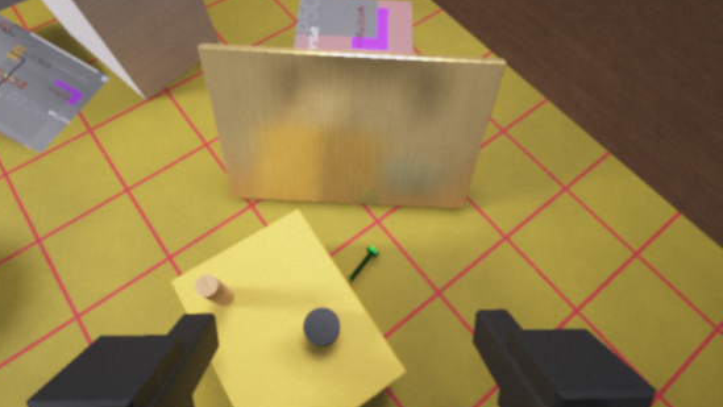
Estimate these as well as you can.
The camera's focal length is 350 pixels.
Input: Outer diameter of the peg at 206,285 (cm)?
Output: 0.8
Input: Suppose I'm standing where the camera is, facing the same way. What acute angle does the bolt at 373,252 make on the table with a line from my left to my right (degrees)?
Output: 53
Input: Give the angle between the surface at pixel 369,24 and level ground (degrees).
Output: 0
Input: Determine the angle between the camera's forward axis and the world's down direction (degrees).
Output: 26
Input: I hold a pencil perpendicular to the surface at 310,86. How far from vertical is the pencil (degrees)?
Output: 61
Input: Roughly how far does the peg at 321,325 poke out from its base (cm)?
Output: 0.7
